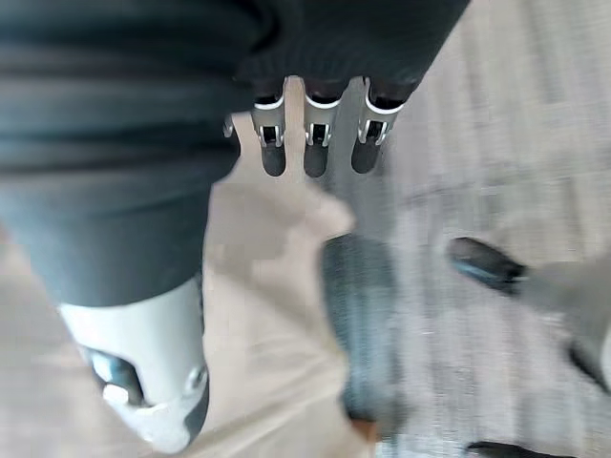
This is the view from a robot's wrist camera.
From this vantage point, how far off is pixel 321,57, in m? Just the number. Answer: 0.065
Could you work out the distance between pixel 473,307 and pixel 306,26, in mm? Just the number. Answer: 610
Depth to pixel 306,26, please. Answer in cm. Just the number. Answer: 5.5
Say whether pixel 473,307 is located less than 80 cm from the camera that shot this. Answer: Yes
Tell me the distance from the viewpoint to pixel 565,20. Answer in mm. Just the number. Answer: 541
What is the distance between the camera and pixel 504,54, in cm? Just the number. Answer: 57.9
